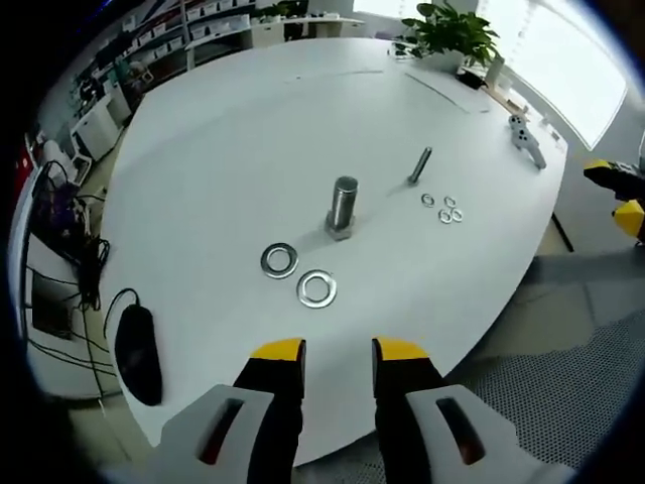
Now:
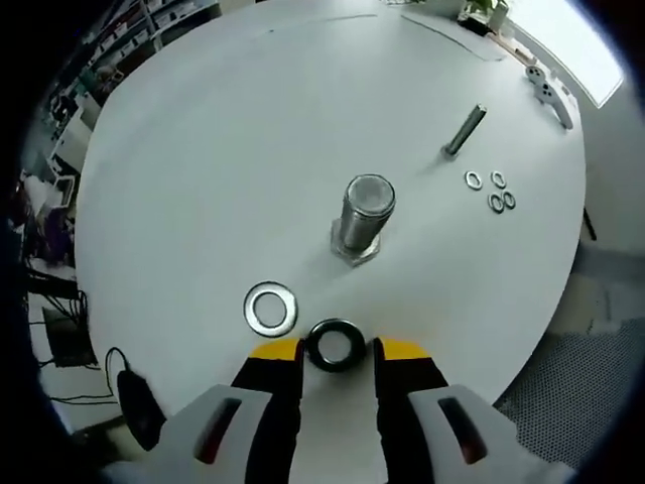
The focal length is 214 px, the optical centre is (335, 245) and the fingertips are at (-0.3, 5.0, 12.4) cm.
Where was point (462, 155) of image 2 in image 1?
[422, 183]
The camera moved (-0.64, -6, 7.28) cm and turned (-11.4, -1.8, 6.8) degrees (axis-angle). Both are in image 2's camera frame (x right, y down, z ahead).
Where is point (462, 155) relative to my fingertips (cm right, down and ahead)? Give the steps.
In image 1: (422, 183)
Lens distortion: too large to triangulate
Depth by eye ≈ 15.6 cm
Right of the camera ≈ 11.4 cm
Down from the camera ≈ -8.1 cm
From the fingertips = (right, down, depth) - fingertips = (11.4, -8.1, 15.6) - (-0.3, 5.0, 12.4) = (11.7, -13.1, 3.2) cm
Is that point where the fingertips would close? no
